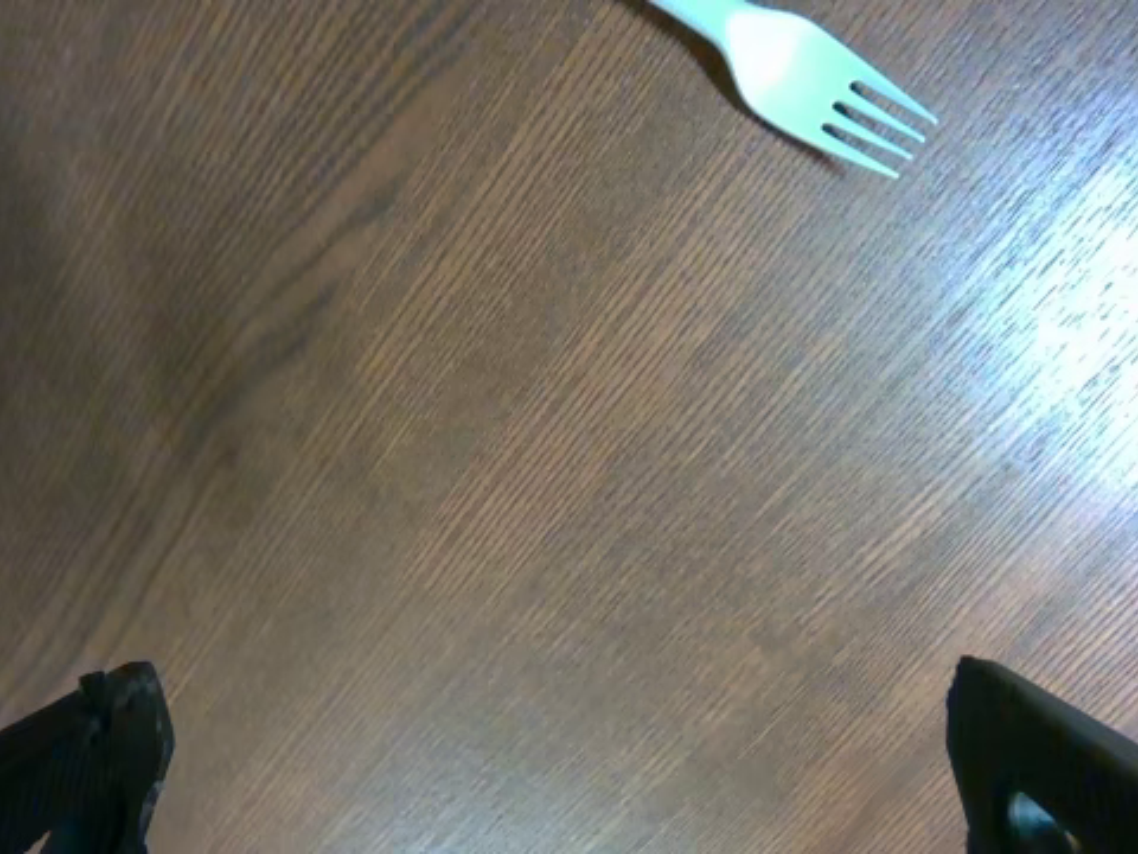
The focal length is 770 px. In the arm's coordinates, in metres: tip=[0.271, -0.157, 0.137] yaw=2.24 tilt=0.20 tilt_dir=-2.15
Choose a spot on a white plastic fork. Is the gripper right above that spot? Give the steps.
White plastic fork: at (800, 74)
Where the gripper would land: (571, 424)
Offset right in the picture ≈ 0.060 m
Offset up in the picture ≈ 0.099 m
Picture right, in the arm's axes = (cos(yaw), sin(yaw)) = (cos(2.24), sin(2.24)) = (-0.620, 0.784)
Picture up, in the arm's axes = (-sin(yaw), cos(yaw)) = (-0.784, -0.620)
Move = offset right × picture right + offset up × picture up = 0.060 × (-0.620, 0.784) + 0.099 × (-0.784, -0.620) = (-0.115, -0.014) m
New position = tip + move = (0.271, -0.157) + (-0.115, -0.014) = (0.156, -0.171) m
Distance to move = √((-0.115)² + (-0.014)²) = 0.116 m
Lined up (within 0.02 m)? 0.116 ≥ 0.02, so no
